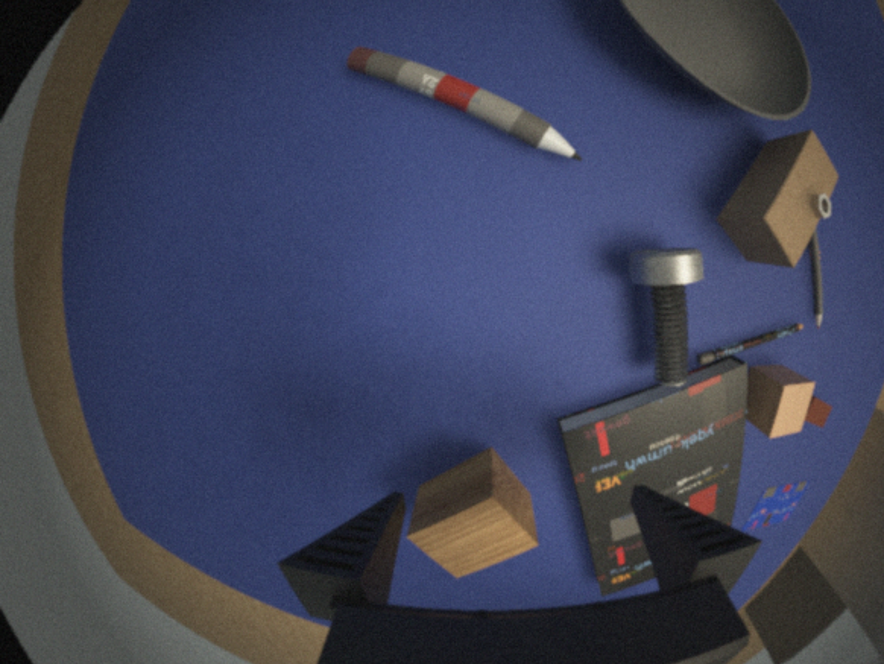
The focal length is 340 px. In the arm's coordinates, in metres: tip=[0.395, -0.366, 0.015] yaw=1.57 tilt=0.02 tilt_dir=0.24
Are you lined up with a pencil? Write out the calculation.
Pencil: at (746, 344)
Going straight down, the gripper lands at: (513, 437)
Error right in the image ≈ 0.151 m
Error up in the image ≈ 0.061 m
Image right, in the arm's axes = (cos(yaw), sin(yaw)) = (cos(1.57), sin(1.57)) = (0.001, 1.000)
Image up, in the arm's axes = (-sin(yaw), cos(yaw)) = (-1.000, 0.001)
Move = error right * image right + error up * image up = 0.151 * (0.001, 1.000) + 0.061 * (-1.000, 0.001) = (-0.061, 0.151) m
New position = tip + move = (0.395, -0.366) + (-0.061, 0.151) = (0.334, -0.215) m
Distance to move = sqrt((-0.061)^2 + 0.151^2) = 0.163 m
Lined up (within 0.02 m)? 0.163 >= 0.02, so no
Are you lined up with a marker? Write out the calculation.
Marker: at (460, 98)
Going straight down, the gripper lands at: (513, 437)
Error right in the image ≈ -0.026 m
Error up in the image ≈ 0.184 m
Image right, in the arm's axes = (cos(yaw), sin(yaw)) = (cos(1.57), sin(1.57)) = (0.001, 1.000)
Image up, in the arm's axes = (-sin(yaw), cos(yaw)) = (-1.000, 0.001)
Move = error right * image right + error up * image up = -0.026 * (0.001, 1.000) + 0.184 * (-1.000, 0.001) = (-0.184, -0.026) m
New position = tip + move = (0.395, -0.366) + (-0.184, -0.026) = (0.211, -0.392) m
Distance to move = sqrt((-0.184)^2 + (-0.026)^2) = 0.186 m
Lined up (within 0.02 m)? 0.186 >= 0.02, so no
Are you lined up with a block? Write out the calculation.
Block: at (473, 515)
Going straight down, the gripper lands at: (513, 437)
Error right in the image ≈ -0.023 m
Error up in the image ≈ -0.019 m
Image right, in the arm's axes = (cos(yaw), sin(yaw)) = (cos(1.57), sin(1.57)) = (0.001, 1.000)
Image up, in the arm's axes = (-sin(yaw), cos(yaw)) = (-1.000, 0.001)
Move = error right * image right + error up * image up = -0.023 * (0.001, 1.000) + (-0.019) * (-1.000, 0.001) = (0.019, -0.023) m
New position = tip + move = (0.395, -0.366) + (0.019, -0.023) = (0.414, -0.389) m
Distance to move = sqrt(0.019^2 + (-0.023)^2) = 0.030 m
Lined up (within 0.02 m)? 0.030 >= 0.02, so no
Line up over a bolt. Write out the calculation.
Bolt: at (669, 306)
Going straight down, the gripper lands at: (513, 437)
Error right in the image ≈ 0.073 m
Error up in the image ≈ 0.084 m
Image right, in the arm's axes = (cos(yaw), sin(yaw)) = (cos(1.57), sin(1.57)) = (0.001, 1.000)
Image up, in the arm's axes = (-sin(yaw), cos(yaw)) = (-1.000, 0.001)
Move = error right * image right + error up * image up = 0.073 * (0.001, 1.000) + 0.084 * (-1.000, 0.001) = (-0.084, 0.073) m
New position = tip + move = (0.395, -0.366) + (-0.084, 0.073) = (0.311, -0.293) m
Distance to move = sqrt((-0.084)^2 + 0.073^2) = 0.111 m
Lined up to begin with (within 0.02 m)? 0.111 >= 0.02, so no
